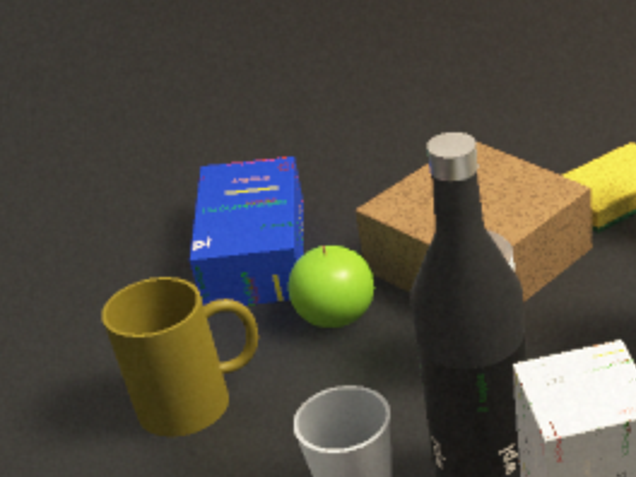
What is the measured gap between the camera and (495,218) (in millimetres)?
1075

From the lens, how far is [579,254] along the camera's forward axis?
3.677ft

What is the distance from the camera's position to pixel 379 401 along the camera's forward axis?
0.868 meters

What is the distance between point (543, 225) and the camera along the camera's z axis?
106.0 centimetres

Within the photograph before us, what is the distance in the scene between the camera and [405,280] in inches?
43.82
